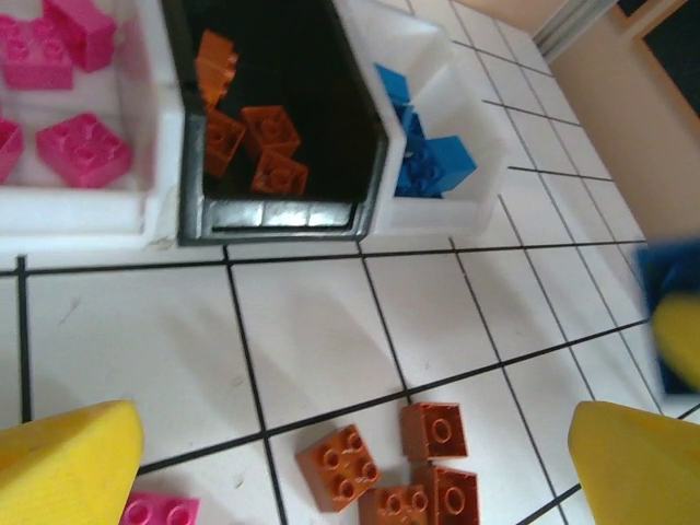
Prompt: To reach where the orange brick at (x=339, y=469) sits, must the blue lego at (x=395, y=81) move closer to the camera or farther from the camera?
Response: closer

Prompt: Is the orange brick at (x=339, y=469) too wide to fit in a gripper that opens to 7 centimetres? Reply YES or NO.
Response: NO

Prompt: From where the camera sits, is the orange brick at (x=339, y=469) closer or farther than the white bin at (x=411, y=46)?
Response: closer

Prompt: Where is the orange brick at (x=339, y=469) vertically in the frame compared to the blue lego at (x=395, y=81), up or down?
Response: down

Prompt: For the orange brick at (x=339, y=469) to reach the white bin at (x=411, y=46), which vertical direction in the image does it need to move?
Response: up

